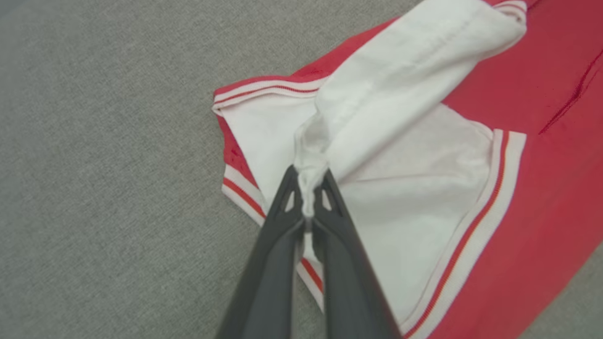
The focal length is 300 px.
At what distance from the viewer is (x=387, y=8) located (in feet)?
0.667

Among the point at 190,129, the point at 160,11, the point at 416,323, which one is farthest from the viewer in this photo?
the point at 160,11

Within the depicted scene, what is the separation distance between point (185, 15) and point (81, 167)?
12.8 centimetres

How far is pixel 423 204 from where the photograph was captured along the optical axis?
16.7 centimetres

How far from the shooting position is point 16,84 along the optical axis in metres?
0.208

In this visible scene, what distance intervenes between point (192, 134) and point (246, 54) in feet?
0.216

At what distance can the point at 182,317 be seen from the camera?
16.6cm

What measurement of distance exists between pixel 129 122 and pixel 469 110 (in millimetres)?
216

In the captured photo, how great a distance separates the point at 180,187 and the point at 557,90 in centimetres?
24.7

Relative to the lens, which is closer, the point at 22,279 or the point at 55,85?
the point at 22,279

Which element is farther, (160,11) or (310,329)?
(160,11)

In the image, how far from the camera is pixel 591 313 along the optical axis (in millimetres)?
170

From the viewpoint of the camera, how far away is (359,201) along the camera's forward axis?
0.162 meters

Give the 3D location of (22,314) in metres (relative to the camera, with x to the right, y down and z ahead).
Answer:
(-0.163, 0.085, 0.169)

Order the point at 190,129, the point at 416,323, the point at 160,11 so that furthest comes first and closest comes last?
the point at 160,11 → the point at 190,129 → the point at 416,323

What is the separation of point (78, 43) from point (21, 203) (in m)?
0.121

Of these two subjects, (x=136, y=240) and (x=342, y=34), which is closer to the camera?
(x=136, y=240)

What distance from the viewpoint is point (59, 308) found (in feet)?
0.553

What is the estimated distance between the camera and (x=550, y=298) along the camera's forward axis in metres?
0.170

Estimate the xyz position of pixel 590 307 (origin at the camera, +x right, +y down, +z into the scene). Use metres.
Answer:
(0.166, 0.080, 0.170)

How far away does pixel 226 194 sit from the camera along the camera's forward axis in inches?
6.98

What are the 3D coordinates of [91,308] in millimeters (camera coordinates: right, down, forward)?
(-119, 79, 168)

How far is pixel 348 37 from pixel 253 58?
2.60 inches
